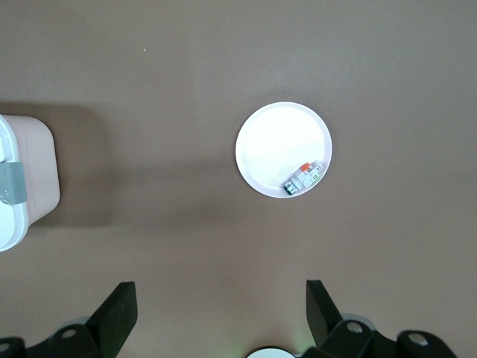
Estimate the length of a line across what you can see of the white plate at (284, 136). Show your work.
Real size ≈ 18.4 cm
Edges: (283, 102), (283, 198)
Size in pixels = 198 - 102 = 96 px
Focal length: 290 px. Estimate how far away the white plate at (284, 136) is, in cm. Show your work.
Distance from the camera = focal length · real size / size in pixels = 290 · 18.4 / 96 = 55.6 cm
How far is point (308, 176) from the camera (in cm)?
54.3
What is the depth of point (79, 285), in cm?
64.4
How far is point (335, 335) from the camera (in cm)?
10.0
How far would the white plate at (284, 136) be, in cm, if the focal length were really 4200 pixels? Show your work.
Distance from the camera = focal length · real size / size in pixels = 4200 · 18.4 / 96 = 805.0 cm
